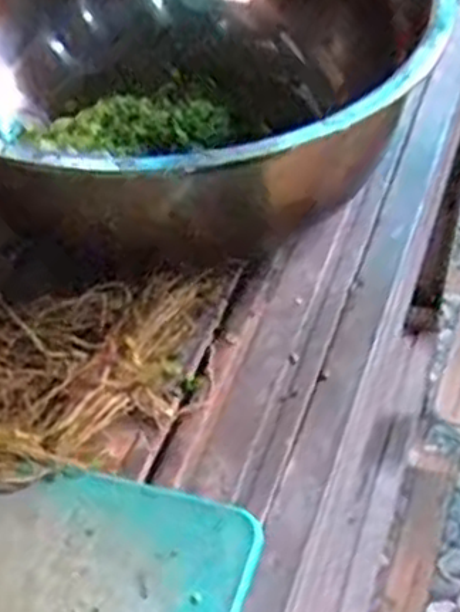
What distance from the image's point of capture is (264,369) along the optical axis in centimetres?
58.1

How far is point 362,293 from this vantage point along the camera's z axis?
2.042 feet

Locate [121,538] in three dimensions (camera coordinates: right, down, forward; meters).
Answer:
(-0.059, 0.127, 0.487)

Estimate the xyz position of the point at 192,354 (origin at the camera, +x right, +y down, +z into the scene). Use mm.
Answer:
(-24, 32, 585)

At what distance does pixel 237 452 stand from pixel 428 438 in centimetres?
115.9

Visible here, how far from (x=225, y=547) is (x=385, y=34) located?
1.296 ft

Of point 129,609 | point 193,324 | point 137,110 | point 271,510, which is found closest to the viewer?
point 129,609

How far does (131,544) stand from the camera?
0.485 m

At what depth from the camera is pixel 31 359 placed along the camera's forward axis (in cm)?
57.4

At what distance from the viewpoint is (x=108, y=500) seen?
505 millimetres

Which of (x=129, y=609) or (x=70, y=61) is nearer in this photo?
(x=129, y=609)

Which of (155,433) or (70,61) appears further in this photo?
(70,61)

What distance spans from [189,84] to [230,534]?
382 millimetres

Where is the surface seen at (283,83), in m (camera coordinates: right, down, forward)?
(0.042, -0.171, 0.711)

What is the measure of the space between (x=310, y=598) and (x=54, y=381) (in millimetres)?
741

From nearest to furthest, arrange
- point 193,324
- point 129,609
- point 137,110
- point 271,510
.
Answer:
point 129,609, point 271,510, point 193,324, point 137,110

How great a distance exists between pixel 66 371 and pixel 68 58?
0.891 ft

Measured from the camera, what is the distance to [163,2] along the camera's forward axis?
719mm

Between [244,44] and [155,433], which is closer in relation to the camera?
[155,433]

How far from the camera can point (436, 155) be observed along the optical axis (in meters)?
0.726

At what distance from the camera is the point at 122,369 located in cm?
56.0

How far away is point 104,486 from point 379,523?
870mm

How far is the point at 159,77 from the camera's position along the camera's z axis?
2.384 ft
